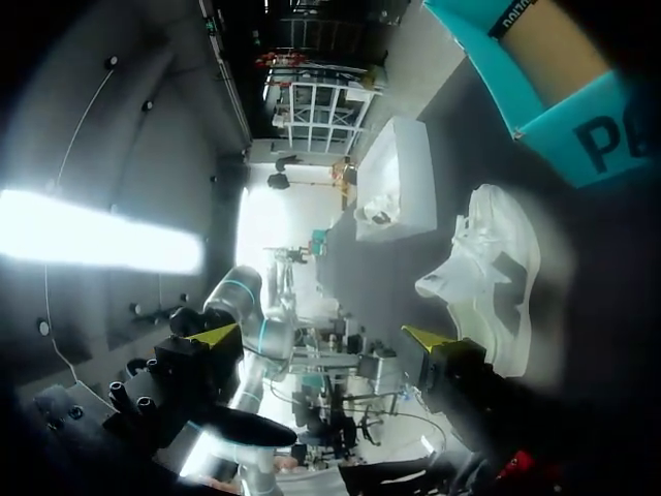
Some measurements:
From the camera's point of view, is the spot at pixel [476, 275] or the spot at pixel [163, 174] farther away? The spot at pixel [163, 174].
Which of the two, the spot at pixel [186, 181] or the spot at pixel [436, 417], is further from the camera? The spot at pixel [186, 181].
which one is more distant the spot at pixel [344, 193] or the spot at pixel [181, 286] The spot at pixel [344, 193].
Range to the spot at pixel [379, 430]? Approx. 7.0 feet.
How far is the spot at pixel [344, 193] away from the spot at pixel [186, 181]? Approx. 11.5 feet.
